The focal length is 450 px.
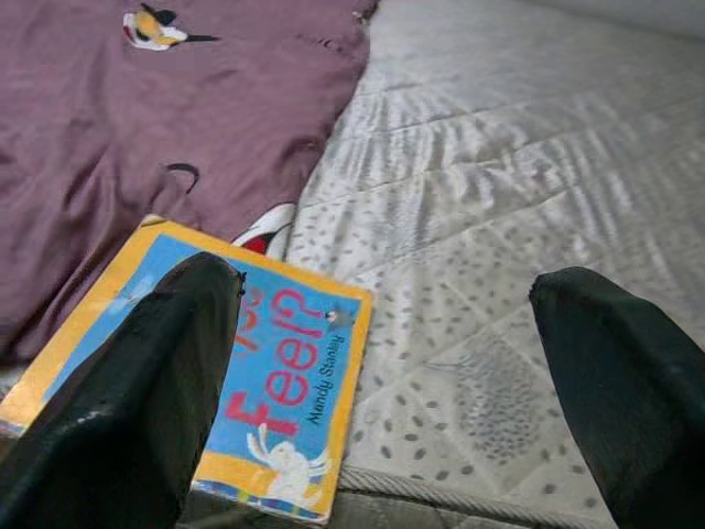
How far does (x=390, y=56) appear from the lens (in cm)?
77.8

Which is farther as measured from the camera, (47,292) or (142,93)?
(142,93)

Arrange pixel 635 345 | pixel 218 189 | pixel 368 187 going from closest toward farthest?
pixel 635 345, pixel 218 189, pixel 368 187

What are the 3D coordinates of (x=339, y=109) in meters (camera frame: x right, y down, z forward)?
(-0.018, -0.198, 0.589)

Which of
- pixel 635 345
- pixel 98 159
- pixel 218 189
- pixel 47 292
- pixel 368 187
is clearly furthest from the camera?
pixel 368 187

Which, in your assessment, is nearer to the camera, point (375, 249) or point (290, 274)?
point (290, 274)

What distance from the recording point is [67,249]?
0.30 meters

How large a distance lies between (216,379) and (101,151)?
1.129ft

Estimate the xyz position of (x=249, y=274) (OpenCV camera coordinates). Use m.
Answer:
(-0.080, 0.011, 0.344)

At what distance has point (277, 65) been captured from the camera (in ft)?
2.02

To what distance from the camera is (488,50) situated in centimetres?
90.1

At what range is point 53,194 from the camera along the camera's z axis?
306mm

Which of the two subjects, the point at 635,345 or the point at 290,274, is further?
the point at 290,274

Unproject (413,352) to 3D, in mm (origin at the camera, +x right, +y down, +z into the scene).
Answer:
(47, 71, 350)

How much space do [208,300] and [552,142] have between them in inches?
26.83

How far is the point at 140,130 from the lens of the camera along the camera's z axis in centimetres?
45.7

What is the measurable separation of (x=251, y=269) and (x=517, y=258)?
26.4cm

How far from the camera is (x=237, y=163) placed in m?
0.43

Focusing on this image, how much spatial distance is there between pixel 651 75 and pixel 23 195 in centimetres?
116.4

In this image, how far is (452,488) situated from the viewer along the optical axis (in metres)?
0.28

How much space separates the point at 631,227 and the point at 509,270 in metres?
0.21

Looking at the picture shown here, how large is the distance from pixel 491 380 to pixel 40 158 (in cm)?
37.1

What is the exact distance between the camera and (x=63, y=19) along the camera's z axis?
1.996 feet
